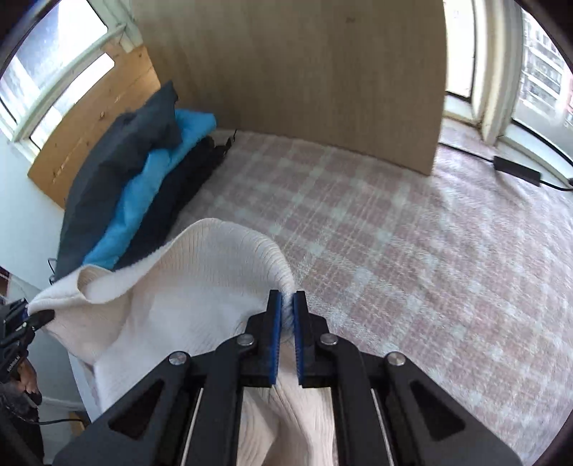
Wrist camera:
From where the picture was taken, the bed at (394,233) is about 169mm away.
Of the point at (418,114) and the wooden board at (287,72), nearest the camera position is the point at (418,114).
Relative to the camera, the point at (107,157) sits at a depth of 152mm.
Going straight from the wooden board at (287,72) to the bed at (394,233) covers 198mm.
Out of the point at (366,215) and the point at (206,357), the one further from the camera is the point at (366,215).
